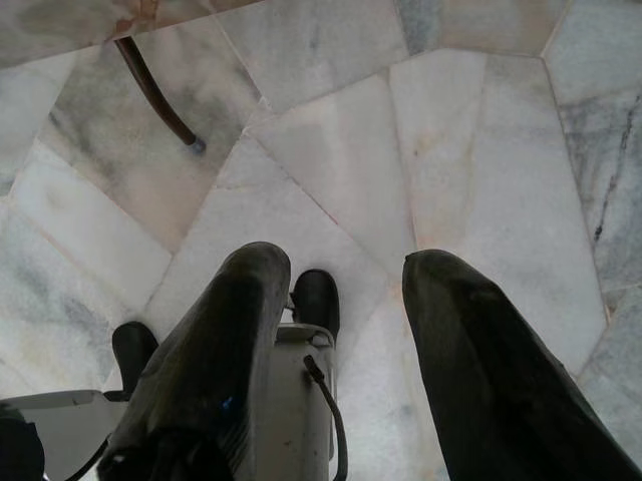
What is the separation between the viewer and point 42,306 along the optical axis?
69.4 centimetres

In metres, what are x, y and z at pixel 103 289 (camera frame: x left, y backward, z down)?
(0.365, -0.683, 0.088)

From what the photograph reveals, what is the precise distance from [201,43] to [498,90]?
1.602ft

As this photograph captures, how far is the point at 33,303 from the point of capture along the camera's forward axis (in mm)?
696

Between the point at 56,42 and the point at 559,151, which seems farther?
the point at 559,151

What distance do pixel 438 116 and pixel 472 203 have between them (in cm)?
14.9

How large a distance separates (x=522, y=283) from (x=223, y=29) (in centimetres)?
63.5

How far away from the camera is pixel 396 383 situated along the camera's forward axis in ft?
2.105

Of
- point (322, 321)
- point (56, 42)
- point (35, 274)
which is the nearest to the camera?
point (56, 42)

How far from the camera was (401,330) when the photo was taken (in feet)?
2.102

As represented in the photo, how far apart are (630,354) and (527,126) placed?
0.388 m

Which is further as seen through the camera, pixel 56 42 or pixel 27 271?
pixel 27 271

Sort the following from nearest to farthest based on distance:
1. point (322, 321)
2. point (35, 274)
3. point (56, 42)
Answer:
point (56, 42) < point (322, 321) < point (35, 274)

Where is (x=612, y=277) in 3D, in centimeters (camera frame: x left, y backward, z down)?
(-45.6, -62.4, 6.2)

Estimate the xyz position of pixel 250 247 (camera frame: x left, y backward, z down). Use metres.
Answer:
(0.015, -0.090, 0.002)

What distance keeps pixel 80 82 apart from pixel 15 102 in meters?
0.124

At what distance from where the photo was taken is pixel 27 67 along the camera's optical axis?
696 mm

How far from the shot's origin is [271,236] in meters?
0.657

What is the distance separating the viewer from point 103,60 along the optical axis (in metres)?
0.682

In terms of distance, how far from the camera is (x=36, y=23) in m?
0.373

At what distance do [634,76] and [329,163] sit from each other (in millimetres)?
489

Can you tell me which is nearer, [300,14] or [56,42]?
[56,42]

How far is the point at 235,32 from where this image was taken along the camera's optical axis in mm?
664
